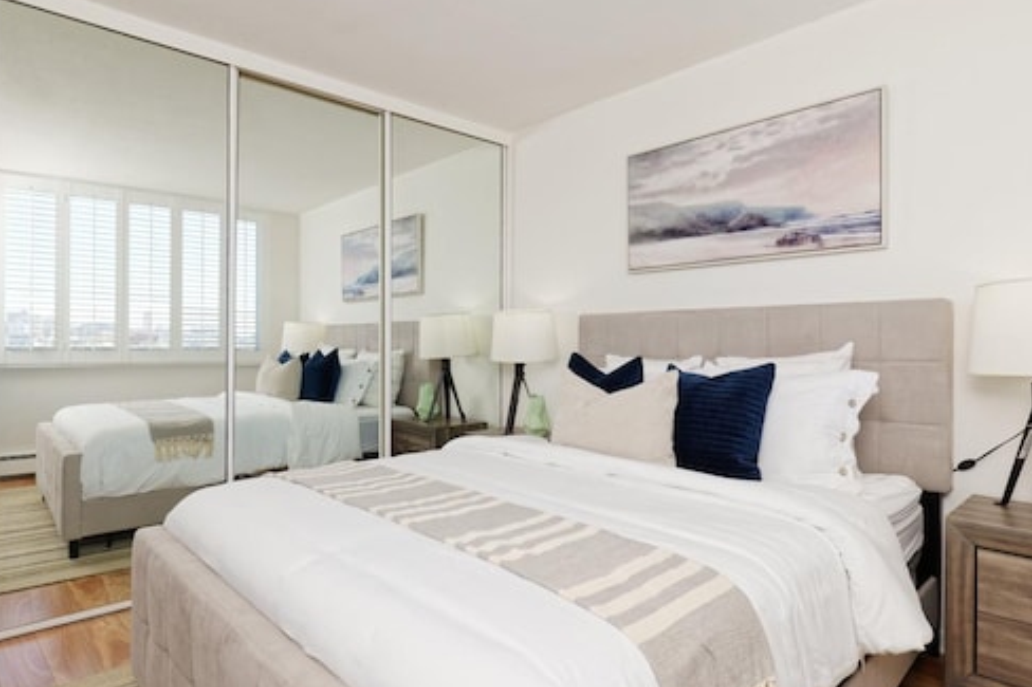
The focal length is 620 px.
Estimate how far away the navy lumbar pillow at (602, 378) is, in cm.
270.7
